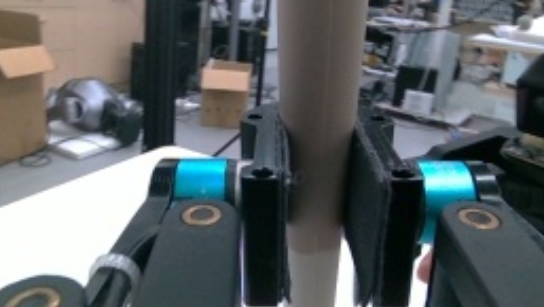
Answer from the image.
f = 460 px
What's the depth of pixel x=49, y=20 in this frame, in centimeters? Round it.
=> Somewhere near 268cm.
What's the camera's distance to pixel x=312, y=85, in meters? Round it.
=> It's roughly 0.08m from the lens.
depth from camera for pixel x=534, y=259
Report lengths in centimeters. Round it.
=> Looks like 6cm.
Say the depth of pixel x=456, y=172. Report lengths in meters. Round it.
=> It's roughly 0.08m from the lens.
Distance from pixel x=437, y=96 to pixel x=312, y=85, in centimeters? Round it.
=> Somewhere around 351cm.
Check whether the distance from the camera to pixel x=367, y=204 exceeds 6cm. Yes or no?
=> Yes
